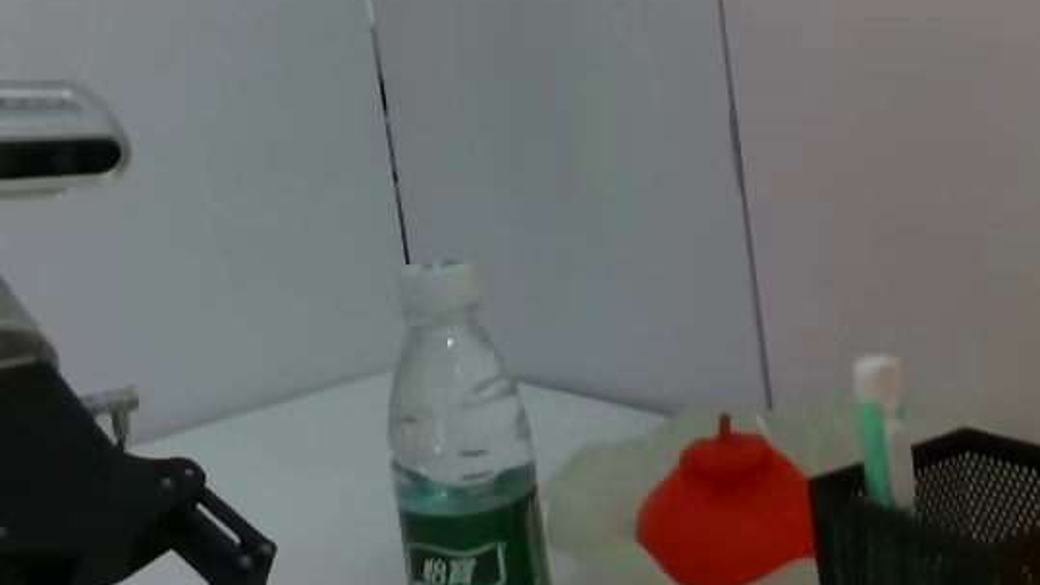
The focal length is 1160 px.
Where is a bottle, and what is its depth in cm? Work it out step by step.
Location: (469, 483)
Edge pixels: (391, 460), (531, 442)
Size in the image = sqrt((531 - 391)^2 + (460 - 442)^2) = 141 px
Actual size ≈ 5.8 cm
Distance from the camera = focal length * actual size / size in the image = 1160 * 5.8 / 141 = 47.7 cm
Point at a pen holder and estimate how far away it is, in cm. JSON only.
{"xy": [954, 541], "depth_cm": 32.3}
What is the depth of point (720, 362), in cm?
78.9
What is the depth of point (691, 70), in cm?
77.2
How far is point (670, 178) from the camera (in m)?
0.80
